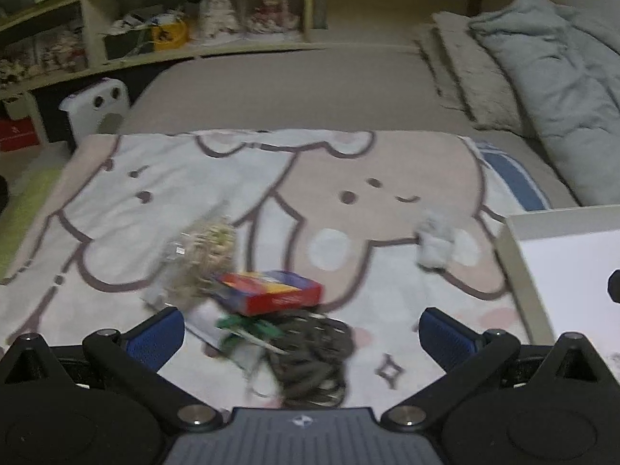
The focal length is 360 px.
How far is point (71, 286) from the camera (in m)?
0.34
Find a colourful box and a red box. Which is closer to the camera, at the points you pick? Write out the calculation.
Colourful box: at (250, 293), depth ≈ 28.6 cm
Red box: at (14, 134), depth ≈ 105.1 cm
Compare the depths: 28.6 < 105.1
Answer: colourful box
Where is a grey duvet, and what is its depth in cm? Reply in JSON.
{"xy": [595, 103], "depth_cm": 51.0}
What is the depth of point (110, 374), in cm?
7.4
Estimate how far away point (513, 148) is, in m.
0.65
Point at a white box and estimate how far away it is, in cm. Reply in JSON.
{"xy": [558, 257], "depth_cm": 37.3}
